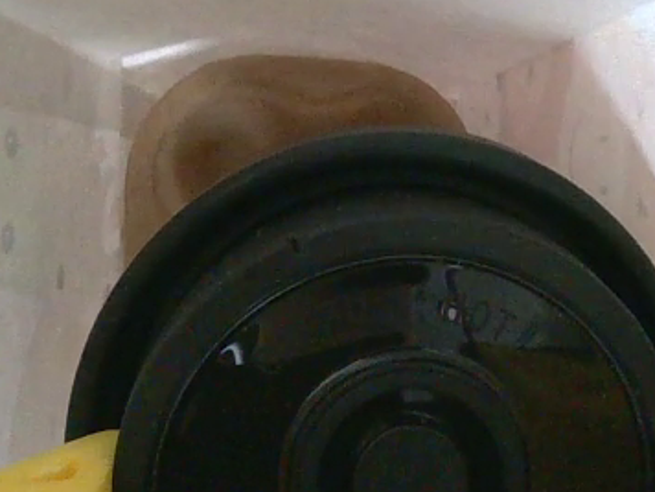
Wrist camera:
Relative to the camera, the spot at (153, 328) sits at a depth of 3.9 in.
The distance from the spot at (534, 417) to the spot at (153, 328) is 2.0 in.
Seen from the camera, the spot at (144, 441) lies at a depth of 3.3 in.
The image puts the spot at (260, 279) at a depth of 3.2 in.
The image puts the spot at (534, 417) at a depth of 3.3 in.
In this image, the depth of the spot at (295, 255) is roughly 3.2 in.
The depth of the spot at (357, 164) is 3.6 in.
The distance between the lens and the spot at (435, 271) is 3.2 in.
